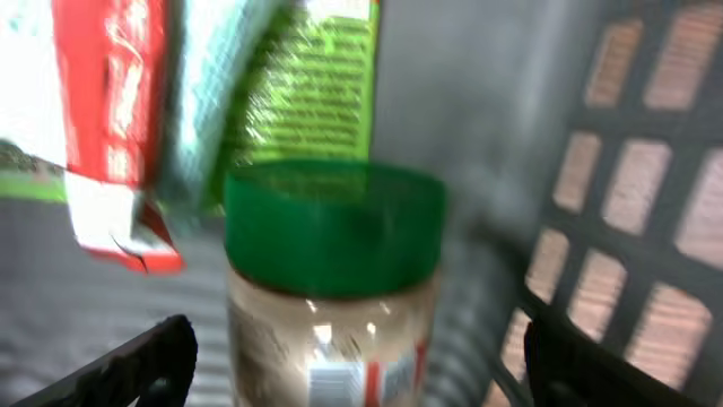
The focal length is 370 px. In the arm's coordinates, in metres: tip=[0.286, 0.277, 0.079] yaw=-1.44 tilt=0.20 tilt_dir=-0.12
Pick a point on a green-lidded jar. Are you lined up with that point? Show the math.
Green-lidded jar: at (333, 231)
Spot straight below the gripper: (359, 334)
Gap right in the picture ≈ -0.006 m
Gap up in the picture ≈ 0.029 m
Picture right, in the arm's axes = (cos(yaw), sin(yaw)) = (cos(-1.44), sin(-1.44)) = (0.130, -0.991)
Picture up, in the arm's axes = (-sin(yaw), cos(yaw)) = (0.991, 0.130)
Move = gap right · picture right + gap up · picture up = -0.006 · (0.130, -0.991) + 0.029 · (0.991, 0.130) = (0.028, 0.010) m
New position = tip + move = (0.286, 0.277) + (0.028, 0.010) = (0.314, 0.287) m
Distance to move = √(0.028² + 0.010²) = 0.030 m
Lined up (within 0.02 m)? 0.030 ≥ 0.02, so no
